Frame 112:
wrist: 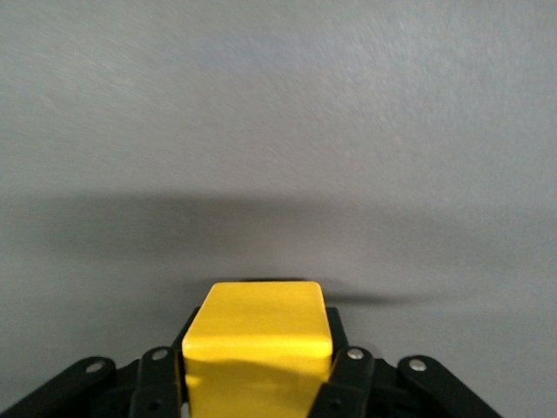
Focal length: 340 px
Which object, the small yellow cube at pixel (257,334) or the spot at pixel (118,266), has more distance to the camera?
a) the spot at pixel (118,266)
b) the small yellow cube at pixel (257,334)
a)
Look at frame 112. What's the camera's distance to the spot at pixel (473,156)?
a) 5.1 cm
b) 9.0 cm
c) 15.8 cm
c)
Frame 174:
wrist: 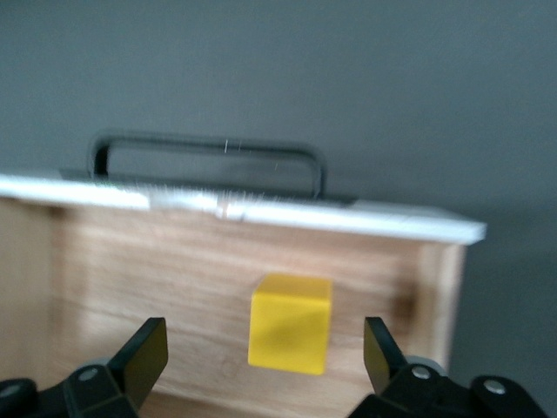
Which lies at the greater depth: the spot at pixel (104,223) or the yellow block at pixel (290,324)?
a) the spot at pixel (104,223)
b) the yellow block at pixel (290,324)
a)
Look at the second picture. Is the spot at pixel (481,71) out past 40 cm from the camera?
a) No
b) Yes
a)
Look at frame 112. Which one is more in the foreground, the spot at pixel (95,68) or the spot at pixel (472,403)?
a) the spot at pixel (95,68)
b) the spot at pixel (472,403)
b)
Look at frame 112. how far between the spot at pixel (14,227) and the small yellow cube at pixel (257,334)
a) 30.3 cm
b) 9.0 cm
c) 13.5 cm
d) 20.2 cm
c)
